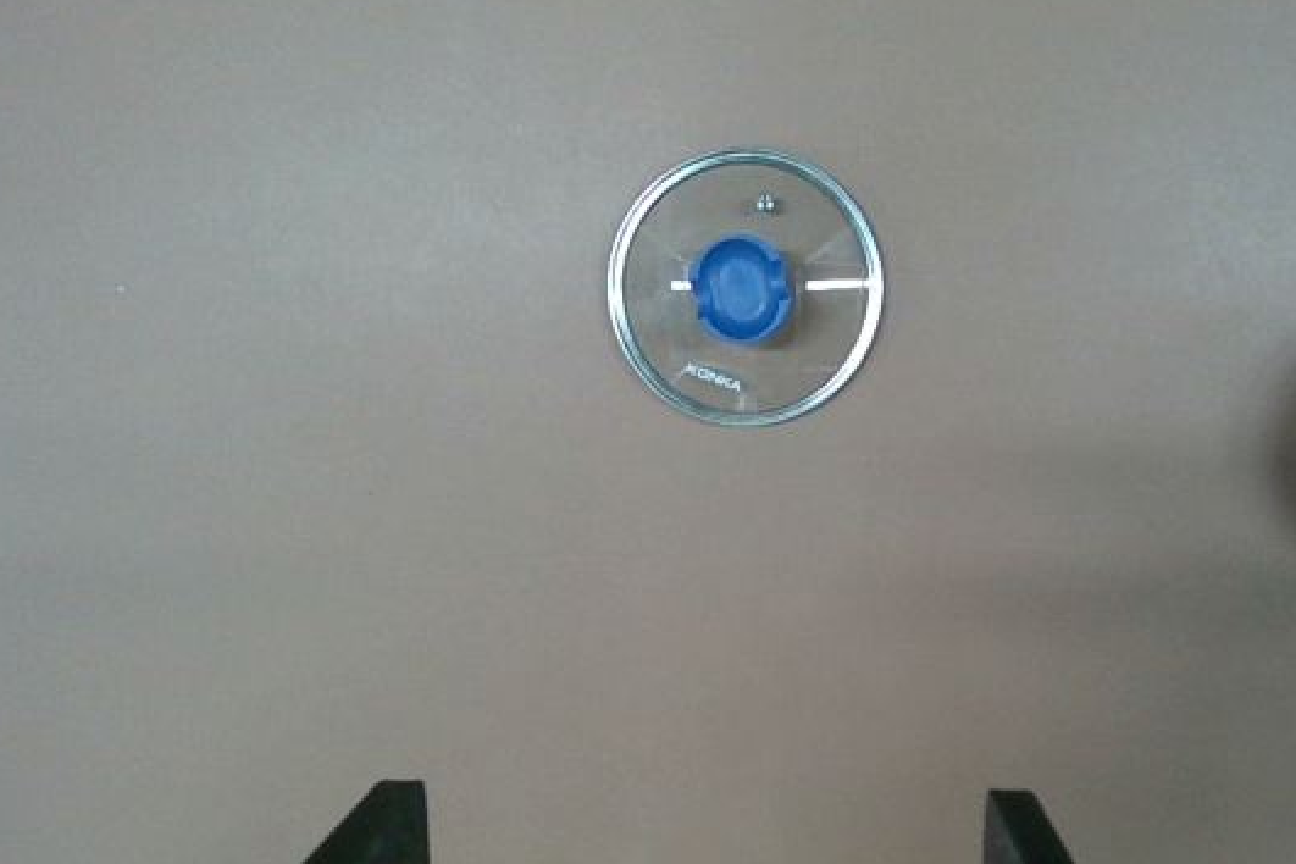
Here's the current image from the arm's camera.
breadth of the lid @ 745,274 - 6.8 in.
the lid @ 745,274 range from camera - 21.5 in.
